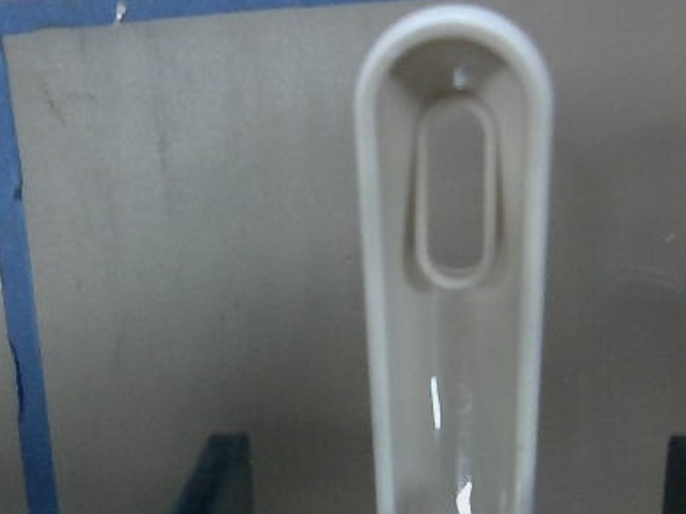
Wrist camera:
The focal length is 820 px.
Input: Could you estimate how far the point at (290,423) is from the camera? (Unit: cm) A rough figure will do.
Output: 23 cm
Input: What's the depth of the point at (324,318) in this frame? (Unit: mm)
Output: 228 mm
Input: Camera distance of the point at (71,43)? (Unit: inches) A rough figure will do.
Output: 9 in
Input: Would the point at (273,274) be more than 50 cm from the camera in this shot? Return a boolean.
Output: false
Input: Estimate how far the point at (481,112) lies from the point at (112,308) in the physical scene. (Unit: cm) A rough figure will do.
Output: 12 cm
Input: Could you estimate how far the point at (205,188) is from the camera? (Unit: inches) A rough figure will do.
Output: 9 in
